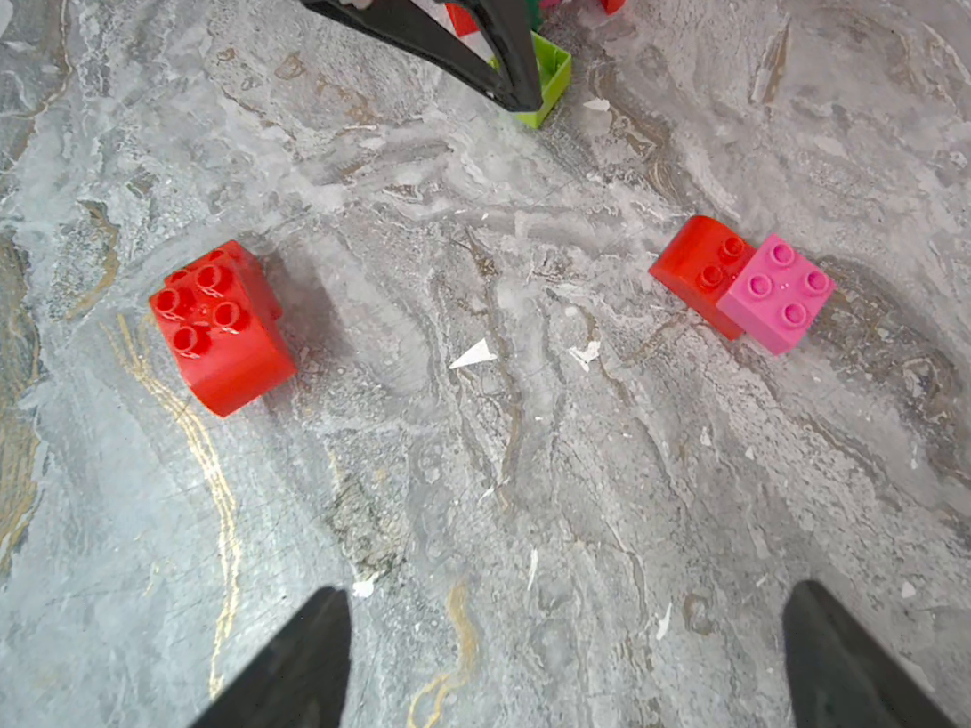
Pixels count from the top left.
In the actual world, the red square lego brick at x=218, y=311 is how far from the pink brick at x=776, y=296, in millimetres? A rough figure will do. Write numbers in words.
Two hundred fourteen millimetres.

how wide is the pink brick at x=776, y=296, more than 47 millimetres?
No.

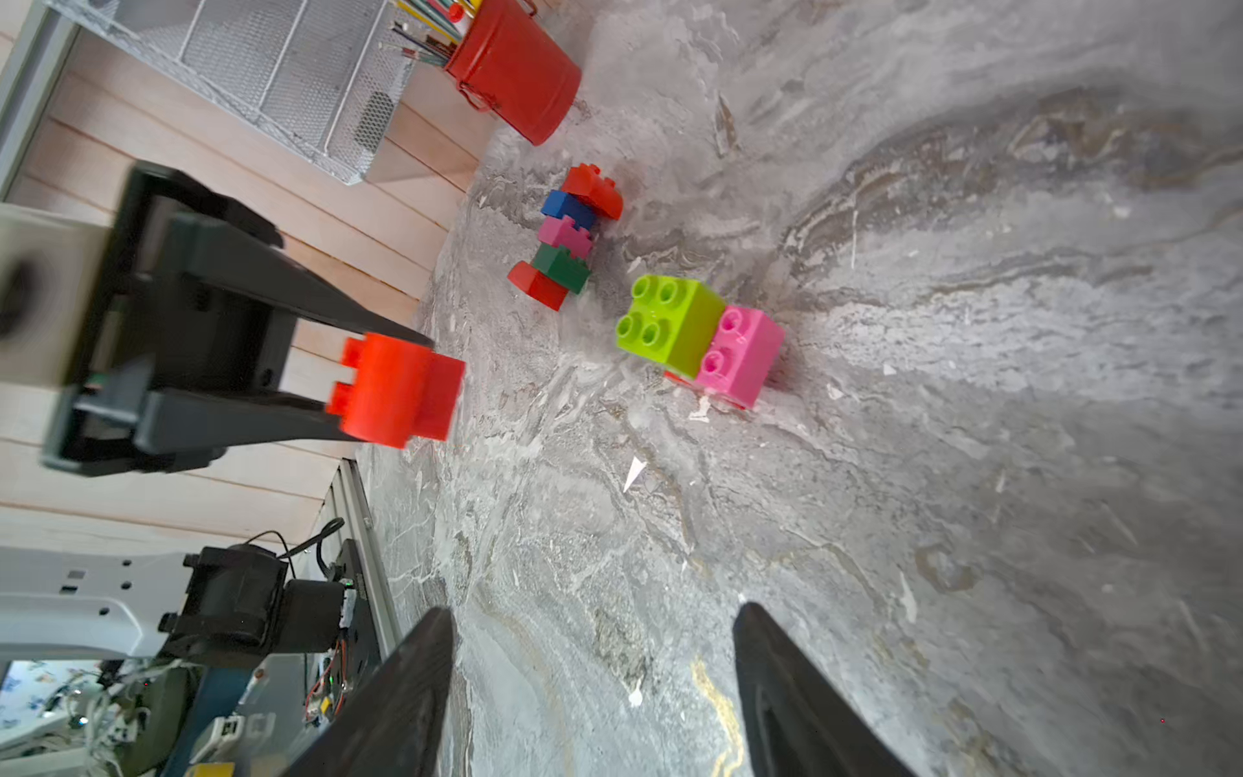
In the actual world, the lime brick at x=667, y=330 is how far from the blue brick at x=563, y=206, in millimetres? A rough figure will do. Write numbers in words.
Two hundred eight millimetres.

how wide is the lime brick at x=667, y=330, more than 10 millimetres?
Yes.

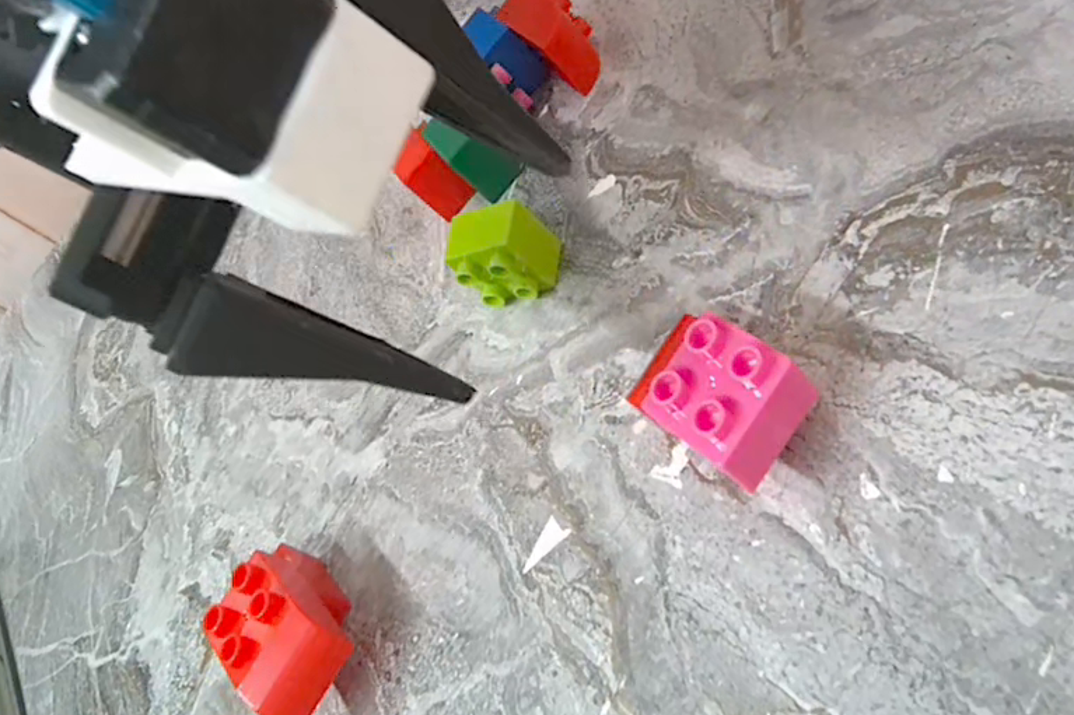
how wide is the small pink brick at x=721, y=393, more than 30 millimetres?
Yes.

